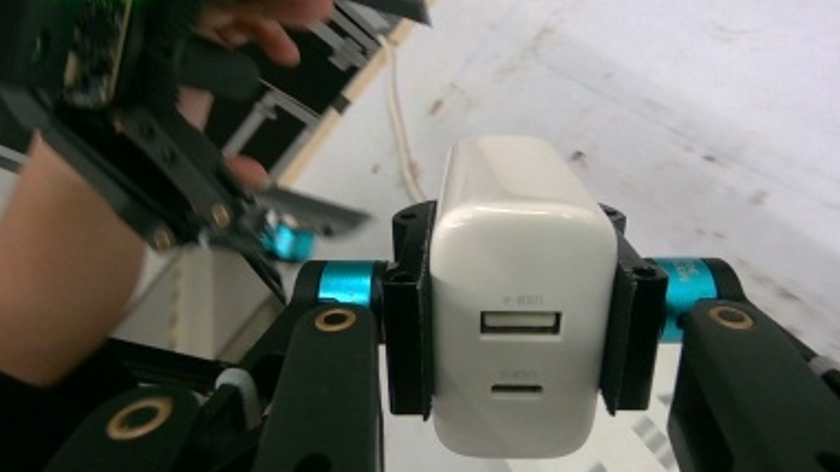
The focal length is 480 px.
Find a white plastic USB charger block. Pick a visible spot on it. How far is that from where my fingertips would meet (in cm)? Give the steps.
Where the fingertips would meet: pixel (491, 239), depth ≈ 11.2 cm
White plastic USB charger block: pixel (523, 237), depth ≈ 7.7 cm
Ahead = object depth − fingertip depth = 7.7 − 11.2 = -3.5 cm
Right of the fingertips ≈ 0.2 cm
Down from the fingertips ≈ -0.2 cm
Total distance = √(ahead² + right² + down²) = √((-3.5)² + 0.2² + (-0.2)²) = 3.5 cm
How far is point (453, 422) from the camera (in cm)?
9.0
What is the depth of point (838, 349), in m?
0.17
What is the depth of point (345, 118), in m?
0.53
